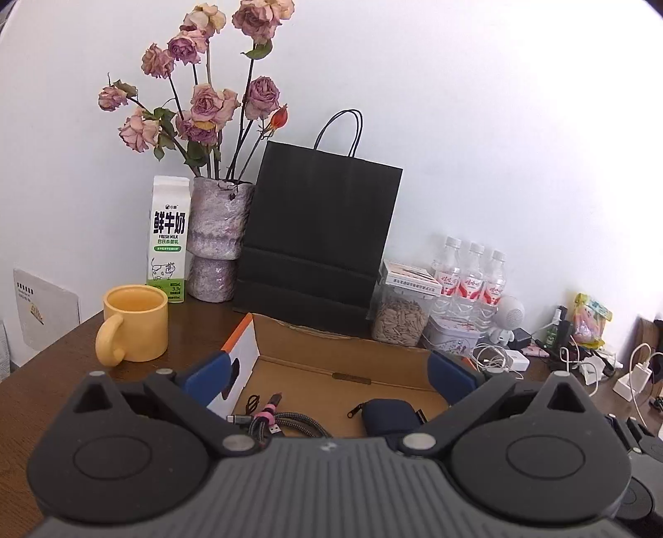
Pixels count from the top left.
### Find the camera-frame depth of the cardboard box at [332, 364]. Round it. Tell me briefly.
The cardboard box at [332, 364] sits 44 centimeters from the camera.

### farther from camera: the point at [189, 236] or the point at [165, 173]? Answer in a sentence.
As for the point at [189, 236] and the point at [165, 173], the farther away is the point at [165, 173].

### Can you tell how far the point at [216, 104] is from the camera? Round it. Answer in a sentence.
The point at [216, 104] lies at roughly 39 centimeters from the camera.

